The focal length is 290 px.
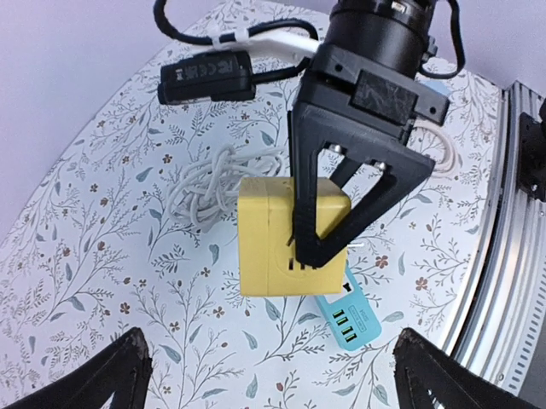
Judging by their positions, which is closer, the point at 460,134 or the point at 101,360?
the point at 101,360

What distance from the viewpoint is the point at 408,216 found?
371 millimetres

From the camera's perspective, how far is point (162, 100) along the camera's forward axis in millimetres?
150

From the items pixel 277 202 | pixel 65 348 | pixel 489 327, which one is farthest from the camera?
pixel 65 348

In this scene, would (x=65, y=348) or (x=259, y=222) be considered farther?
(x=65, y=348)

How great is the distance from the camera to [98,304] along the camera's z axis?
0.351 metres

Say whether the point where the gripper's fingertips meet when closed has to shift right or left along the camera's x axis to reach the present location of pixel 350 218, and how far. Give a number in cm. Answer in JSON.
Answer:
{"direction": "right", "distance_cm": 3.8}

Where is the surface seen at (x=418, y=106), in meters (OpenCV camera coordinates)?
(0.063, -0.040, 0.108)

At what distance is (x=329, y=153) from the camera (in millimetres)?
421

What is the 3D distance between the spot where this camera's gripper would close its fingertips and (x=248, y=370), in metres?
0.265

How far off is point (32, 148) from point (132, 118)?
20.5 centimetres

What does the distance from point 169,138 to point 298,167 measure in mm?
390

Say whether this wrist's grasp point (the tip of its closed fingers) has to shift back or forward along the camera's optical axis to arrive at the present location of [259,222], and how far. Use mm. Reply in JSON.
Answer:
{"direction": "forward", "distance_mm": 51}

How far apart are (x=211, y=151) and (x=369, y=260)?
280 mm

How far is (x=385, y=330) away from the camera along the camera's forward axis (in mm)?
314

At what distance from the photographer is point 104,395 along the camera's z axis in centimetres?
6.1

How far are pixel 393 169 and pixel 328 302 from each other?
0.750 ft

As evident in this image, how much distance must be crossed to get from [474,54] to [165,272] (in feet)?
2.410

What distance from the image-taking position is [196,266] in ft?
1.204

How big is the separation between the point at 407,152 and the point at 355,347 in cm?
25.3

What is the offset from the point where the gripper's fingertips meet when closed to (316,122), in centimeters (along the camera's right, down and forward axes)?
(1.7, -8.3, 1.7)

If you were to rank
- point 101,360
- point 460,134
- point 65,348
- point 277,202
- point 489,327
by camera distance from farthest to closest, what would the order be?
point 460,134 → point 65,348 → point 489,327 → point 277,202 → point 101,360

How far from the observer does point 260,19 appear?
58.8 centimetres

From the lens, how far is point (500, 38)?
0.410m

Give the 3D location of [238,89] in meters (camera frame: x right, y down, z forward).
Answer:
(-0.017, -0.058, 0.145)

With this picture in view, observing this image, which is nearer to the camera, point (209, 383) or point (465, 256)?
point (209, 383)

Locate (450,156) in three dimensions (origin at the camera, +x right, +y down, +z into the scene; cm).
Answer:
(28.8, -7.0, 40.3)
